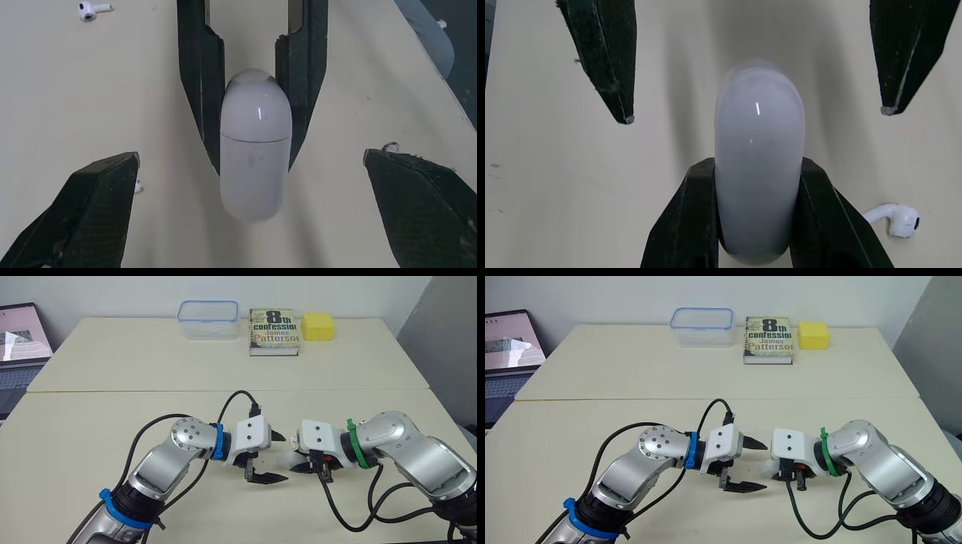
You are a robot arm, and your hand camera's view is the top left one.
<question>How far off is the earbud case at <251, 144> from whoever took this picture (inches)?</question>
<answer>It's roughly 3.6 in from the lens.</answer>
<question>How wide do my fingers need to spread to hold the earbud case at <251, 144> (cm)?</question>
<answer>Roughly 2.1 cm.</answer>
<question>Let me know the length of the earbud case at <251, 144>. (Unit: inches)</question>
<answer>Maybe 2.0 in.</answer>
